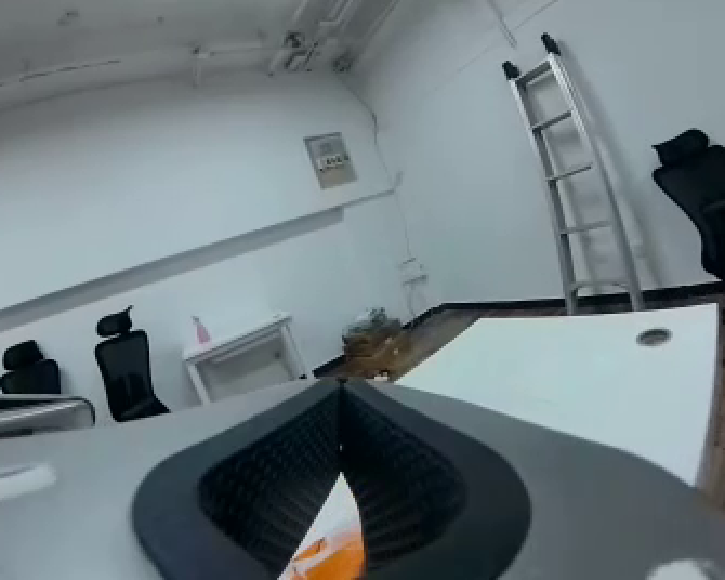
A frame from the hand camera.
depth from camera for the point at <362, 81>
About 289 cm.
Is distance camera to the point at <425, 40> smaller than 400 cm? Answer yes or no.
Yes.
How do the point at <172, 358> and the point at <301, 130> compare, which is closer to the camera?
The point at <172, 358>.
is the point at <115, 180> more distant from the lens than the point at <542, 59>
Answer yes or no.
Yes.
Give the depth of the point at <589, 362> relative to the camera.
About 51 cm.
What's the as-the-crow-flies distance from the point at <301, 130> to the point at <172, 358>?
About 220 cm.
